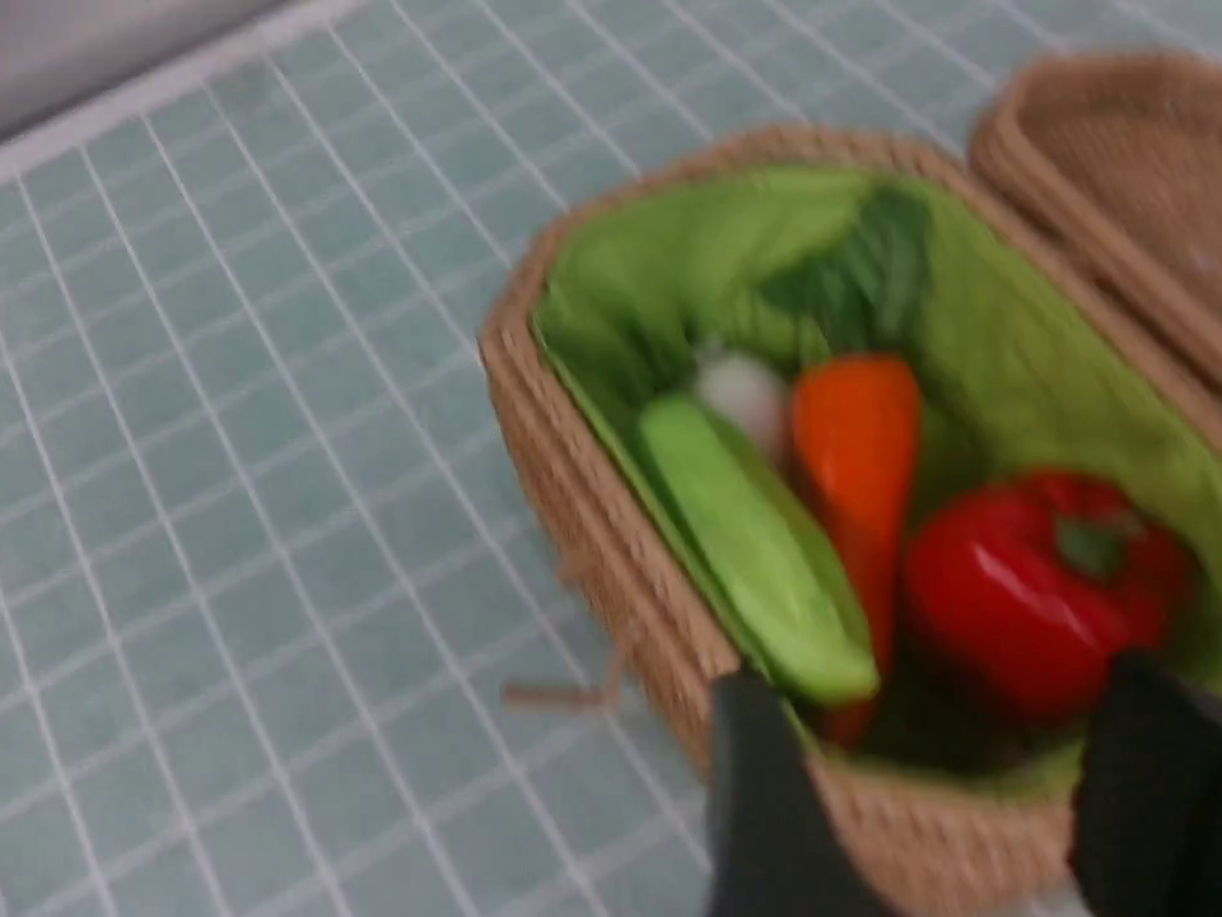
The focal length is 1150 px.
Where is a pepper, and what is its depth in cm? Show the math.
Position in the image: (1046, 577)
Edges: (954, 673), (1128, 498)
Apparent span = sqrt((1128 - 954)^2 + (673 - 498)^2) = 247 px
True span: about 7.2 cm
Depth = focal length * true span / apparent span = 1150 * 7.2 / 247 = 33.5 cm
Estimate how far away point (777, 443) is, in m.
0.396
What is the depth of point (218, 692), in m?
0.476
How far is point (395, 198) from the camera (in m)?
0.599
